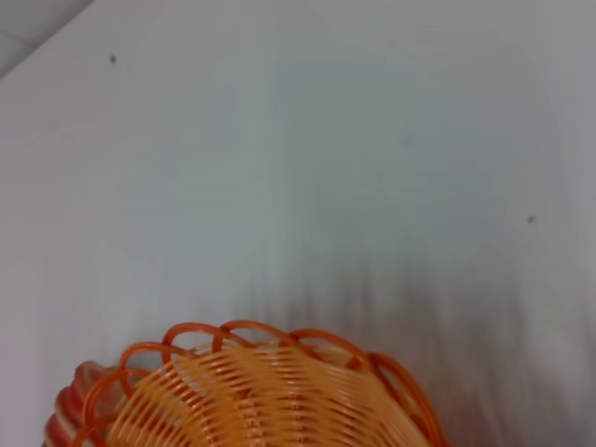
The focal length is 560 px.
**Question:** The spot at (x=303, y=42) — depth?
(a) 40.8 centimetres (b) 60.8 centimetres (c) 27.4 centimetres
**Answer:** c

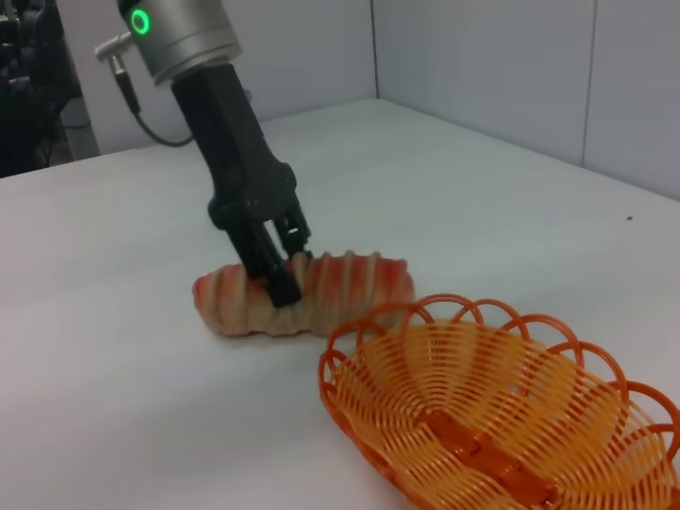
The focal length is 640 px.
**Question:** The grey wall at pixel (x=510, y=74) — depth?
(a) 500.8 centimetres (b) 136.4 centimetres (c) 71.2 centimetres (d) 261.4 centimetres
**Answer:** c

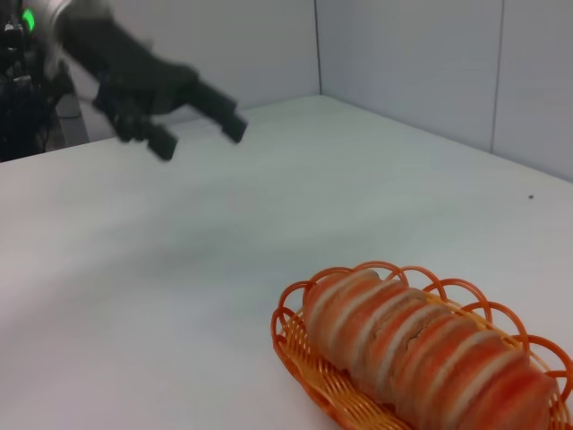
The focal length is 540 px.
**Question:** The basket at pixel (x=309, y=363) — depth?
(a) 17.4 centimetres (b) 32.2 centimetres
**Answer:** b

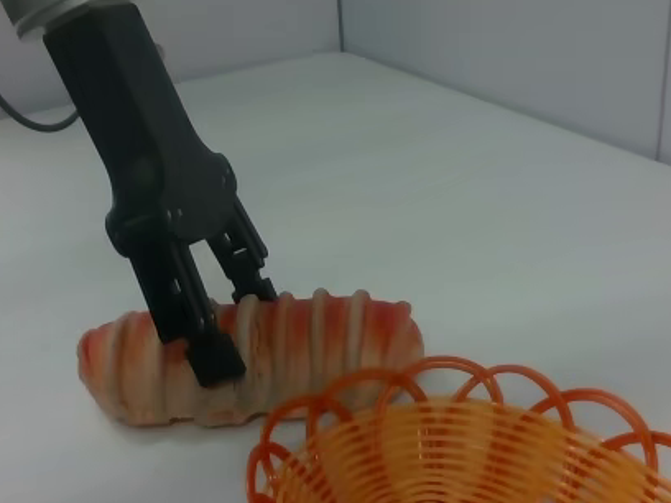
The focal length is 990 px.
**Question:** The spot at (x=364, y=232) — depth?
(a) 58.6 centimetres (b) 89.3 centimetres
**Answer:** a

